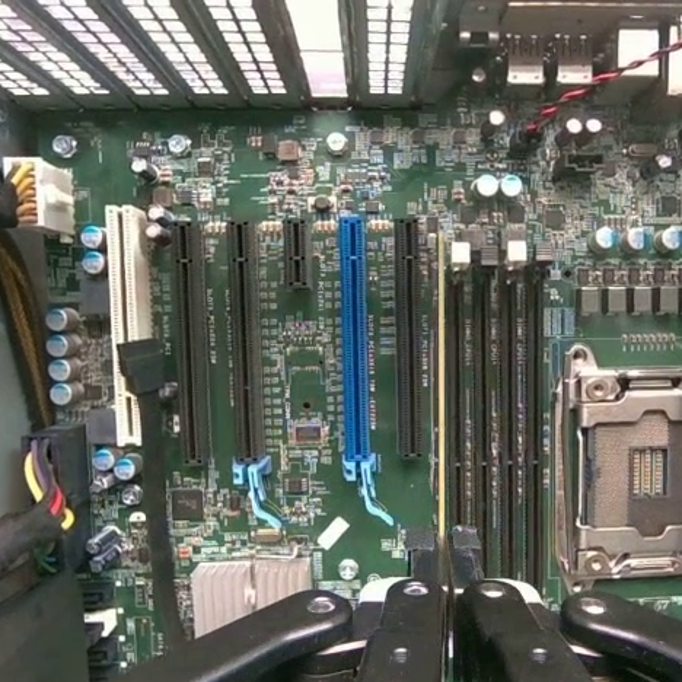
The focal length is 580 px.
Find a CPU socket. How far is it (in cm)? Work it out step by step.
Position in the image: (646, 474)
Edges: (646, 370), (648, 577)
Apparent span = √((648 − 646)² + (577 − 370)²) = 207 px
True span ≈ 8.4 cm
Depth = focal length × true span ÷ apparent span = 580 × 8.4 ÷ 207 = 23.5 cm
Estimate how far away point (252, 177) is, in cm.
21.5
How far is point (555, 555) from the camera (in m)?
0.23
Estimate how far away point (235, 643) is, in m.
0.09
